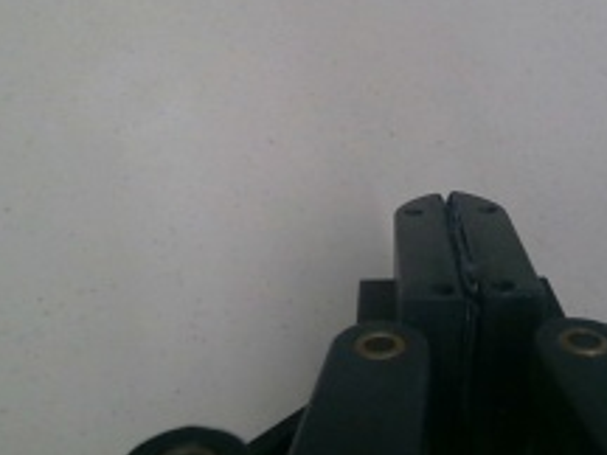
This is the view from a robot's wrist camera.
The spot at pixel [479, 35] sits 14.1 centimeters from the camera.
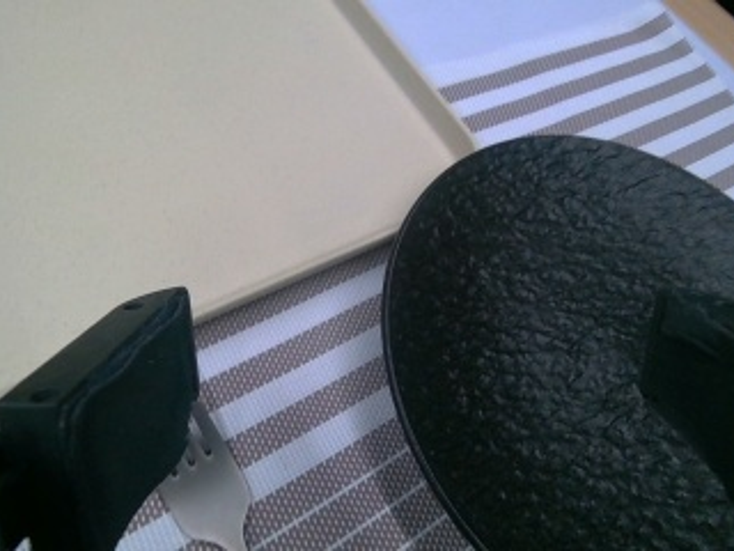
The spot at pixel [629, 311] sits 21.6 centimeters from the camera.
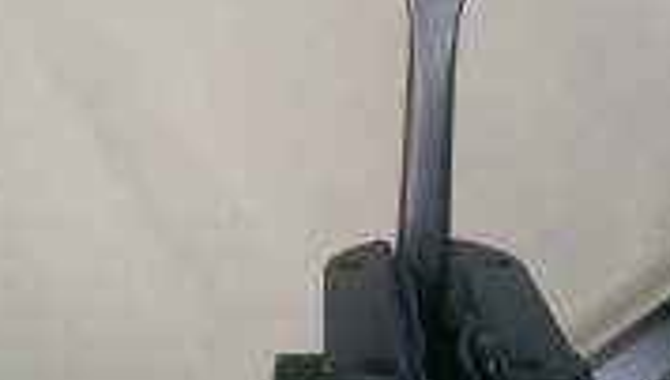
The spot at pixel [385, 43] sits 23.5 centimeters from the camera.
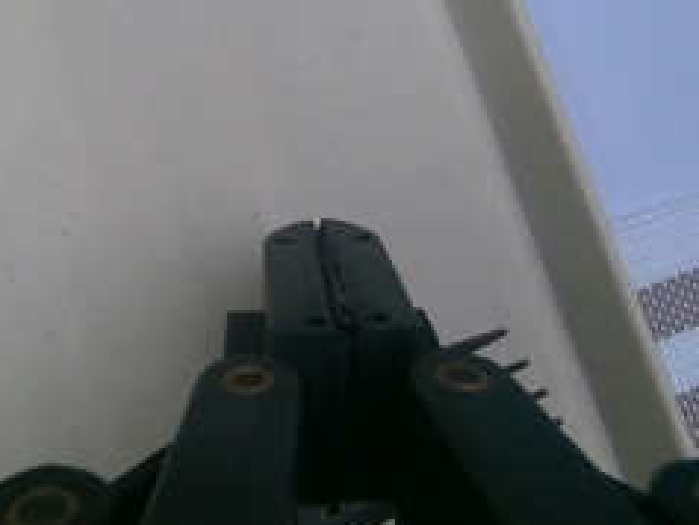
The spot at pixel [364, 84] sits 13.2 centimeters from the camera.
